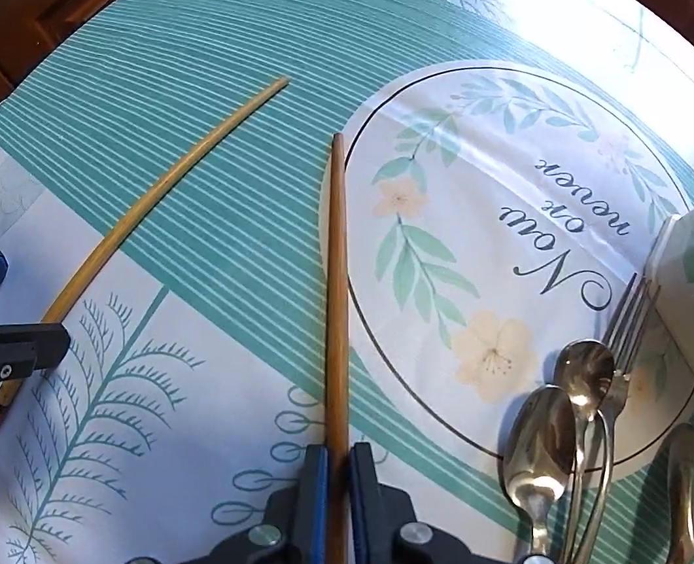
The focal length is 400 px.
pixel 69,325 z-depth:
13.2 centimetres
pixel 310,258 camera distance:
14.1 centimetres
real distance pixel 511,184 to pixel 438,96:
5.4 centimetres
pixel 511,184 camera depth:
15.4 centimetres
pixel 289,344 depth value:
13.1 centimetres
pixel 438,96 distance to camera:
16.9 centimetres
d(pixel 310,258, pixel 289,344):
3.1 centimetres
